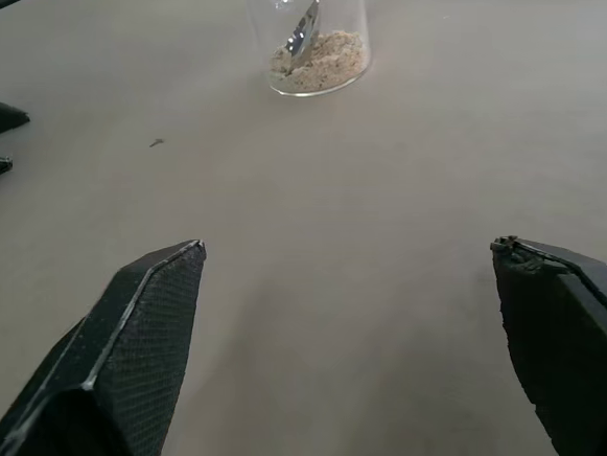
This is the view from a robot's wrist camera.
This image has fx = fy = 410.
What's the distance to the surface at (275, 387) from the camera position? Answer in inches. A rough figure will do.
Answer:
4 in
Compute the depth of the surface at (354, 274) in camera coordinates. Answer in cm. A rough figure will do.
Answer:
12 cm
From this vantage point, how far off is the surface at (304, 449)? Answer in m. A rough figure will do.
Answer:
0.09 m
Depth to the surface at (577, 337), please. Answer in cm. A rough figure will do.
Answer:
7 cm
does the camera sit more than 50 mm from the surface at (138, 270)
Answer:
yes
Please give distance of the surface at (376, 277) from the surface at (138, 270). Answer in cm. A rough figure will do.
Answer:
7 cm
